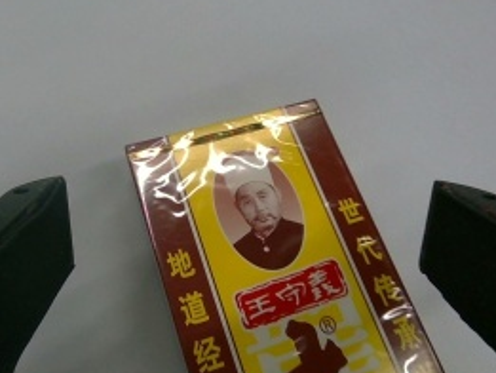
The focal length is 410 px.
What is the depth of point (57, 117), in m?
0.14
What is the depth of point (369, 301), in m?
0.10
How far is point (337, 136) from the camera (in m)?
0.15
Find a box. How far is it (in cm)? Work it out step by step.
Position in the image: (278, 288)
Edges: (169, 306), (383, 246)
Apparent span = √((383 - 169)² + (306 - 246)²) = 222 px
True span ≈ 5.7 cm
Depth = focal length · true span / apparent span = 410 · 5.7 / 222 = 10.5 cm
